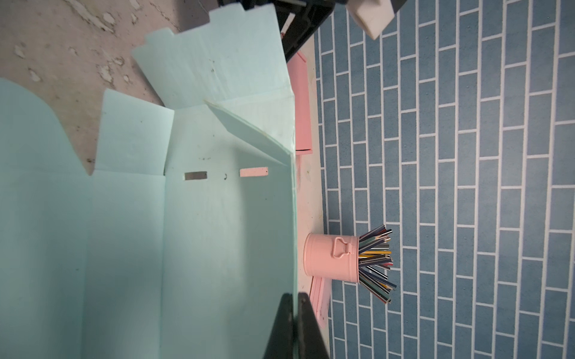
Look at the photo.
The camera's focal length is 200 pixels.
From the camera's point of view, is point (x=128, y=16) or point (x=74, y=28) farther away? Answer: Point (x=128, y=16).
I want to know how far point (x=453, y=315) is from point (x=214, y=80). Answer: ~29.1 in.
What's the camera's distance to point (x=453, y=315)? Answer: ~21.3 in.
